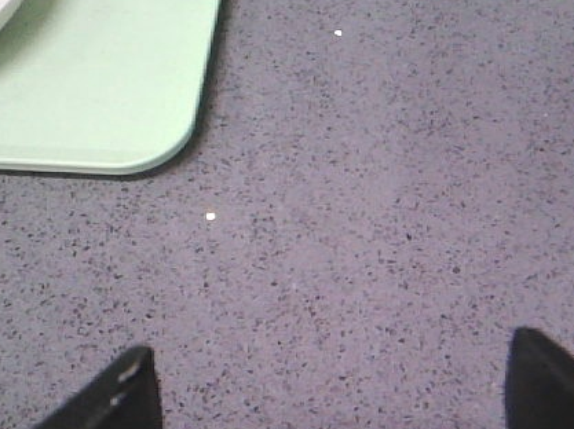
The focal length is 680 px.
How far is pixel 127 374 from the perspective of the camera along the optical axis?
0.334ft

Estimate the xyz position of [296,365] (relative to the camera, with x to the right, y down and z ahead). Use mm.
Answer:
(4, 62, 280)

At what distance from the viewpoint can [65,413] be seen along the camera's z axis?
0.092 meters

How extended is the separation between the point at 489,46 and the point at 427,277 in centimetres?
15.8

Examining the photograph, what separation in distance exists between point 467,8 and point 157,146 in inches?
7.99

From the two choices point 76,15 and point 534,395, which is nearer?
point 534,395

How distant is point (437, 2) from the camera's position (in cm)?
40.4

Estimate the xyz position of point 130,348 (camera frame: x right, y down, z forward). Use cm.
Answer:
(-6.5, 5.6, 28.7)

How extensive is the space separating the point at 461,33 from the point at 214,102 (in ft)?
0.490

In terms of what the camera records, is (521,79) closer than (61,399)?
No

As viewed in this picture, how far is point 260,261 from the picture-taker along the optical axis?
12.12 inches

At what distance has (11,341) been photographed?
292 millimetres

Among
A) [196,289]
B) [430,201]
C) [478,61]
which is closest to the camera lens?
[196,289]

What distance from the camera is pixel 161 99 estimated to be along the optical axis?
1.190ft

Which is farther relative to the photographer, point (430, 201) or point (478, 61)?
point (478, 61)

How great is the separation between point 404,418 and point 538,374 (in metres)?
0.179

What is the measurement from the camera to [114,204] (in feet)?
1.079

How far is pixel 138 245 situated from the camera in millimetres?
315

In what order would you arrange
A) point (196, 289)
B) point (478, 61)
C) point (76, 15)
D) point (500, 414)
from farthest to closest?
point (76, 15) → point (478, 61) → point (196, 289) → point (500, 414)

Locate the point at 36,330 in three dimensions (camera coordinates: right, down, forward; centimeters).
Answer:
(-10.5, 4.9, 29.4)

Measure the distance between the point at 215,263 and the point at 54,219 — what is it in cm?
8.0

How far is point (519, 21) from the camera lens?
39.1cm

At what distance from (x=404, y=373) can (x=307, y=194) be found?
0.323ft
